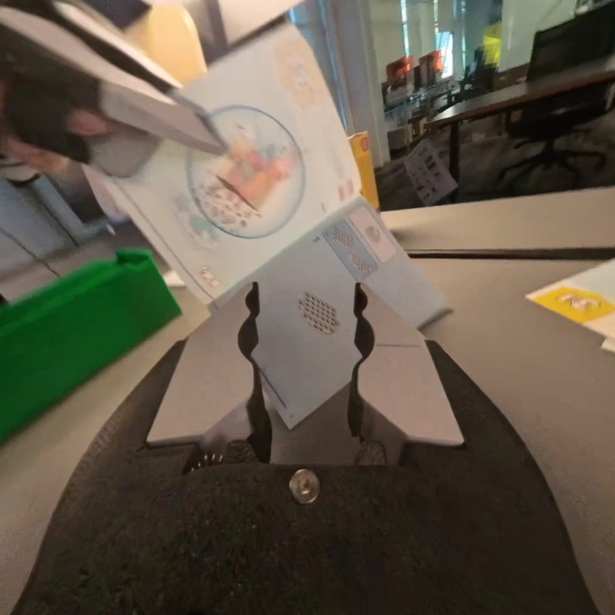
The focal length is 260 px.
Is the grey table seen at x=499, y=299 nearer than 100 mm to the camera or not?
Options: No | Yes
No
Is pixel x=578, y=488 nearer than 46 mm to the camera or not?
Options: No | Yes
No
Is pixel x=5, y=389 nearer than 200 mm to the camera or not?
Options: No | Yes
No
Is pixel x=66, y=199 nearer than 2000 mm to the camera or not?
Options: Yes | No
Yes
